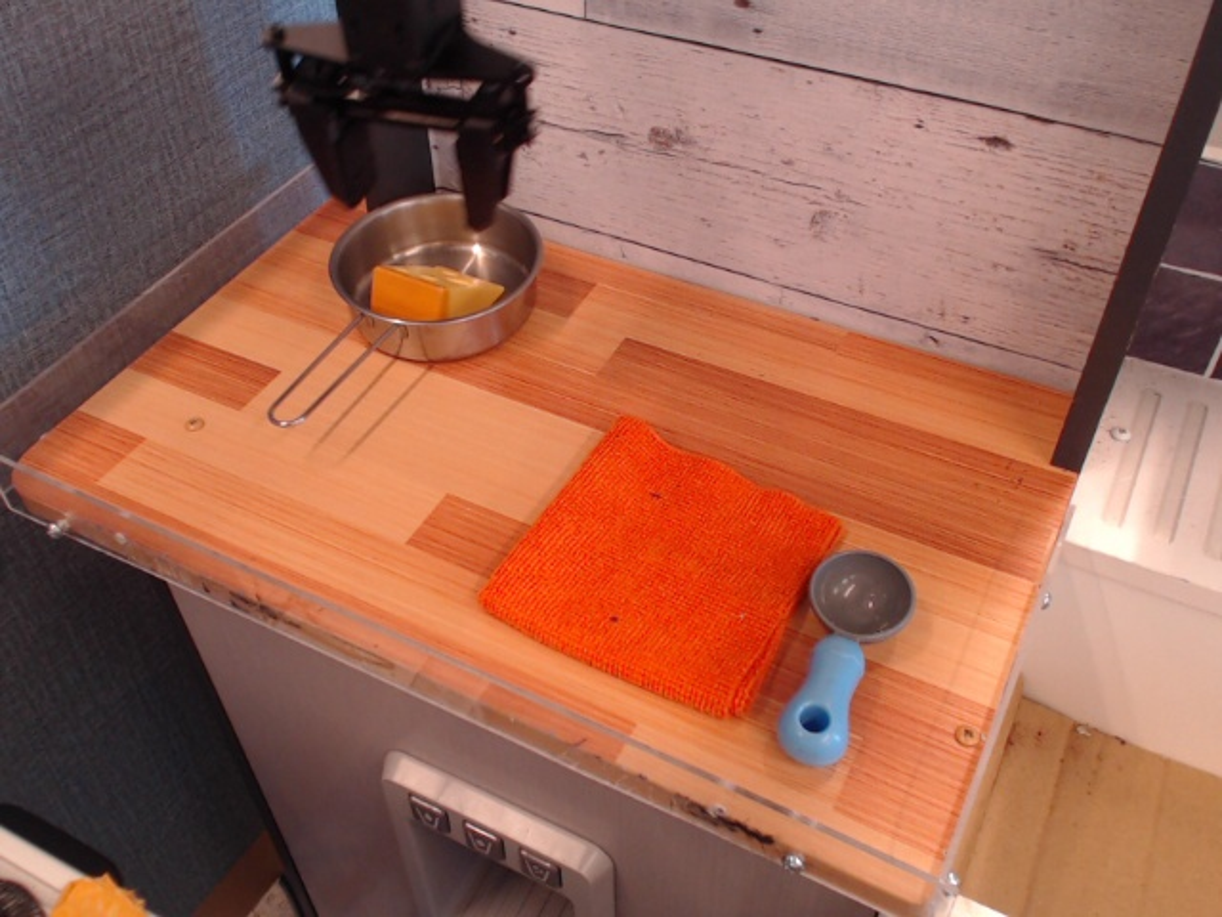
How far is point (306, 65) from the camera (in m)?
0.431
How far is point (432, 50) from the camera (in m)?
0.413
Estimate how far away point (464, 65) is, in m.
0.411
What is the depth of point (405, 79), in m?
0.410
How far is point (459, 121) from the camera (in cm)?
42.6
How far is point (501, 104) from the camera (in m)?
0.416
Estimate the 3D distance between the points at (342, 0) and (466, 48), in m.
0.047
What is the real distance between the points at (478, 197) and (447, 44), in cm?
5.5
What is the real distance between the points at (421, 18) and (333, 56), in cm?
3.9
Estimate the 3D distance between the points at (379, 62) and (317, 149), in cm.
5.1
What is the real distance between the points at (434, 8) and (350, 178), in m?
0.083
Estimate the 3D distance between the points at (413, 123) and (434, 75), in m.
0.029
